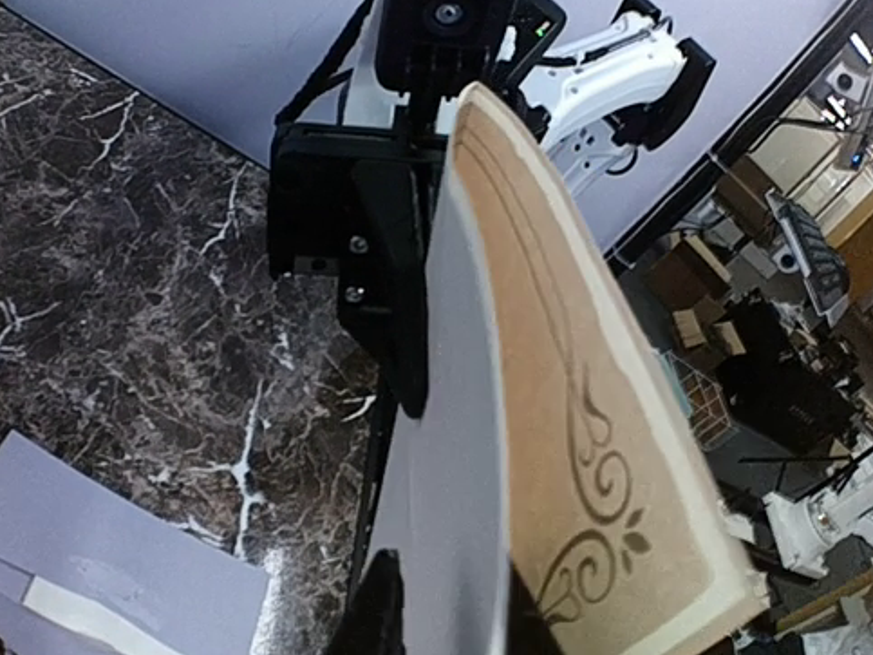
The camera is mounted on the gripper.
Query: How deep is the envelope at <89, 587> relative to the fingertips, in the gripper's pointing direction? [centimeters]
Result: 13.8cm
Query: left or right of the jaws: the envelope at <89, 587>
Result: left
